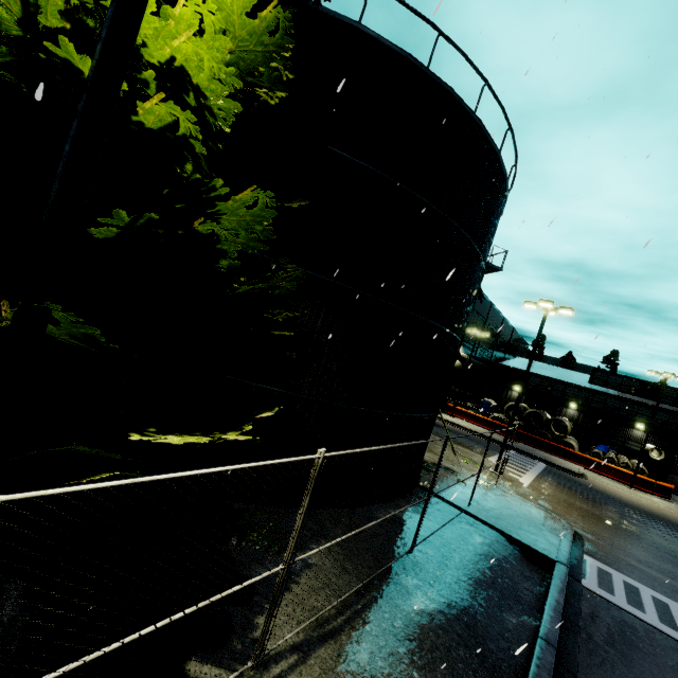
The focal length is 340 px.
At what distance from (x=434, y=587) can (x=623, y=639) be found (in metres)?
4.93

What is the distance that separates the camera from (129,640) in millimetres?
3102

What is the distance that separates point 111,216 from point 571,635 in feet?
38.6

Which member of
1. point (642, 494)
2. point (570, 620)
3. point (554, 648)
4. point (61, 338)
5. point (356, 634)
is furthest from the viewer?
point (642, 494)

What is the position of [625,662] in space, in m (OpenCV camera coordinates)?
(6.19, 6.99, 7.32)

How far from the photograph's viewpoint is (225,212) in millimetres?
4098

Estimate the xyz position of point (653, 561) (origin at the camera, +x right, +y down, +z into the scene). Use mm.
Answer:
(12704, 9019, 13711)

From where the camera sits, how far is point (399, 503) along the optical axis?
448 inches

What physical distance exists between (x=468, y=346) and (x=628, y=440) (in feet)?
60.8

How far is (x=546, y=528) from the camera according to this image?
1296cm

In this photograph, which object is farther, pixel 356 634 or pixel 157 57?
pixel 356 634

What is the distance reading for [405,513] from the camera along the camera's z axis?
35.4 feet

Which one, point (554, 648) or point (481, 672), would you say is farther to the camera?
point (554, 648)

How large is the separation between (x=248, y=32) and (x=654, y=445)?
155 ft

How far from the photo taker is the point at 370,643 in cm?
566

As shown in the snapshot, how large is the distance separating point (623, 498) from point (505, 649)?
975 inches

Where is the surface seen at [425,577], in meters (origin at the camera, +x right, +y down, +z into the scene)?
(2.00, 5.54, 7.86)

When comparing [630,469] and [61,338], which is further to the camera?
[630,469]

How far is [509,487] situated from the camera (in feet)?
56.7

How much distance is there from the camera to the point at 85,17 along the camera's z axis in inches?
114

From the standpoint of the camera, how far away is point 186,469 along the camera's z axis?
578cm

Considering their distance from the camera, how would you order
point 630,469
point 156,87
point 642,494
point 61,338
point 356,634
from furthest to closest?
point 630,469
point 642,494
point 356,634
point 156,87
point 61,338

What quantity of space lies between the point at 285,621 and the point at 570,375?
5019 centimetres
